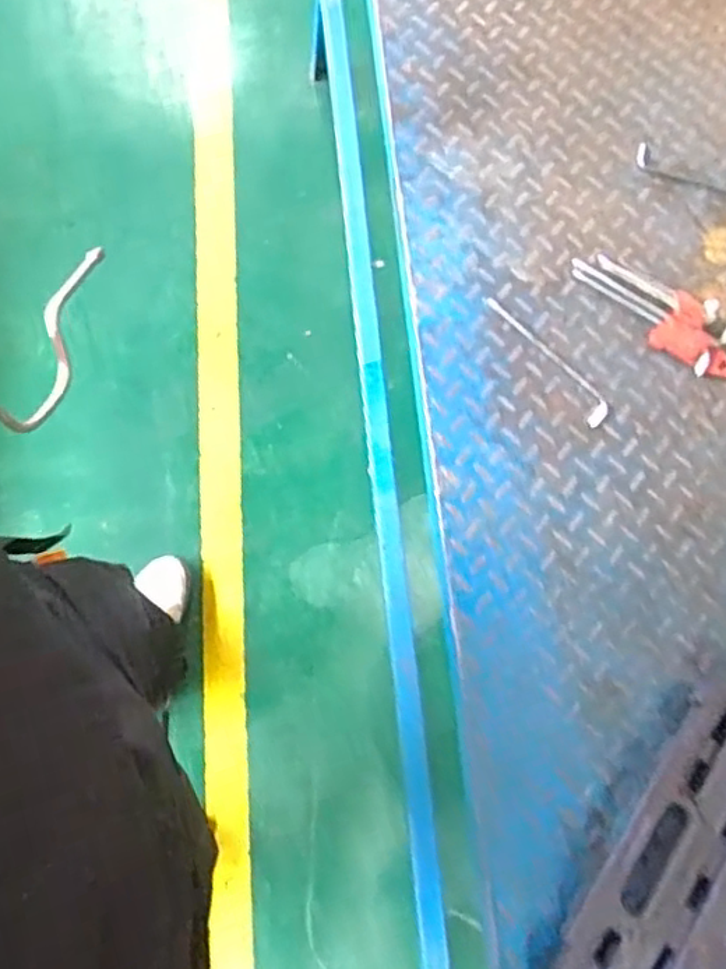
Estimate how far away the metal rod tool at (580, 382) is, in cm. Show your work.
Edge pixels: (489, 297), (600, 428)
Physical size parallel to the image plane: about 20.0 cm
Size in the image = sqrt((600 - 489)^2 + (428 - 297)^2) = 172 px
Focal length: about 790 px
Distance from the camera = focal length * physical size / size in the image = 790 * 20.0 / 172 = 91.9 cm
